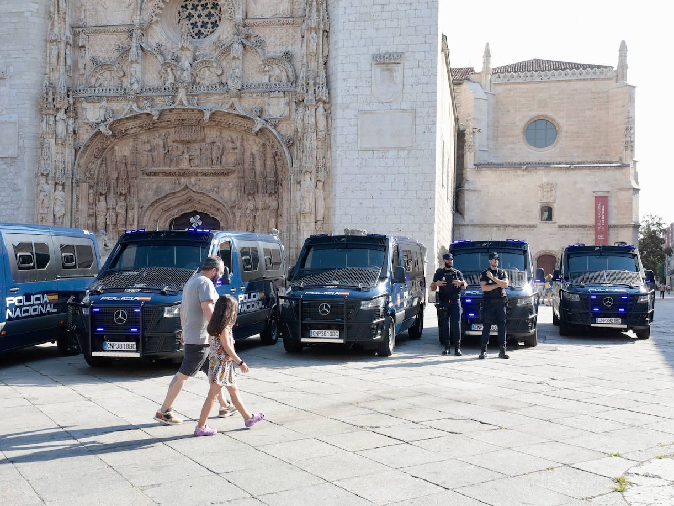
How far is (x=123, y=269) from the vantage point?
10428mm

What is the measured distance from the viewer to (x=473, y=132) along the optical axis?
39.1 meters

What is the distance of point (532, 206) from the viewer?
3677 centimetres

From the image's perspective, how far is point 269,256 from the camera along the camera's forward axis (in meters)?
13.3

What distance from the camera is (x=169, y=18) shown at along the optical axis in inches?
1049

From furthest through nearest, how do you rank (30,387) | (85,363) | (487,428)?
(85,363), (30,387), (487,428)

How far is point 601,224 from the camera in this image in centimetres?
3577

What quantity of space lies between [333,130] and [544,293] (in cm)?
1267

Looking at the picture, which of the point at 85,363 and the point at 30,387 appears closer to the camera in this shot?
the point at 30,387

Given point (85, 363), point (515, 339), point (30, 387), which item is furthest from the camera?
point (515, 339)

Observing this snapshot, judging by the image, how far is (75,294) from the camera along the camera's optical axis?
11448mm

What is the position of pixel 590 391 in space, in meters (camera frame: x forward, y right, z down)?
(8.15, 3.04, 1.66)

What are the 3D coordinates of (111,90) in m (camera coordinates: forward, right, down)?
(25.74, -8.60, -6.17)

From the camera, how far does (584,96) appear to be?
40528mm

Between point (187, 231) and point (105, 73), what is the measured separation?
1755cm

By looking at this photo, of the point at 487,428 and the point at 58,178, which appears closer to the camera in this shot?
the point at 487,428

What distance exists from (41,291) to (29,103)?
17.6m

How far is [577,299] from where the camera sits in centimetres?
1418

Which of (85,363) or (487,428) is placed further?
(85,363)

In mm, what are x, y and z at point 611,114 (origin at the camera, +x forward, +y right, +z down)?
(39917, 16121, -8109)

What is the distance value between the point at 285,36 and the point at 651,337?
56.0 feet

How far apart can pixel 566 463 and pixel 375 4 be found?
21.7 m

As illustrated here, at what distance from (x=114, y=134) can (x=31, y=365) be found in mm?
17581
